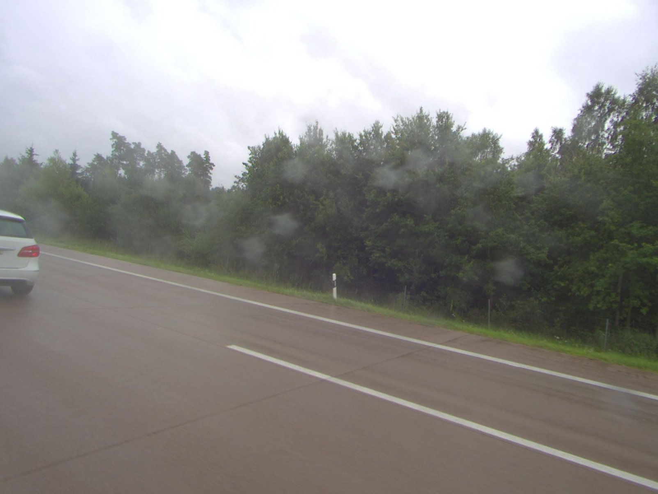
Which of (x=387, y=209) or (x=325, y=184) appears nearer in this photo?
(x=387, y=209)

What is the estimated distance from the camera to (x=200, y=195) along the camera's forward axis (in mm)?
46952

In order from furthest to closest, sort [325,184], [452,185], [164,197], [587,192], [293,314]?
[164,197]
[325,184]
[452,185]
[587,192]
[293,314]

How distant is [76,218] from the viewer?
22.7ft

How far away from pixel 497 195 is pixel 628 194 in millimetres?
6452

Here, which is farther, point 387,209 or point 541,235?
point 387,209

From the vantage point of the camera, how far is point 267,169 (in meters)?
33.5

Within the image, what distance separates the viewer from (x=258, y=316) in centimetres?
903

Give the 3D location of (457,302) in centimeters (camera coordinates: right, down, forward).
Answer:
(762, 320, 2372)

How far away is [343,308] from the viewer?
12603mm

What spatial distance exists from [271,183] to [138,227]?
61.2 ft

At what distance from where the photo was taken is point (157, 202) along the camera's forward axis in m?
44.9

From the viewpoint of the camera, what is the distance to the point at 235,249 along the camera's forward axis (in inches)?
1415

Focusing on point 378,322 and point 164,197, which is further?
point 164,197

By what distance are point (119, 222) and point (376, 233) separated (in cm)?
3024

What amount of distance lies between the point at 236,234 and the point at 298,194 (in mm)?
7497

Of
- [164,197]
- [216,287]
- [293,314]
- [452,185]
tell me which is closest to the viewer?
[293,314]

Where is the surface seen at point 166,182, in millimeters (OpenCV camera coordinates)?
(-17286, -6515, 44420)

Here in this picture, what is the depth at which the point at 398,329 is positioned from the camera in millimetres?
9376

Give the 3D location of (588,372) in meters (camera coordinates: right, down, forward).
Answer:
(4.88, 2.26, 7.34)

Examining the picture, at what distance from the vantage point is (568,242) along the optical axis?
22821mm

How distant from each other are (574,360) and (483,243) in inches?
583

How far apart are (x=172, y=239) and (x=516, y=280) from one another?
31497 millimetres
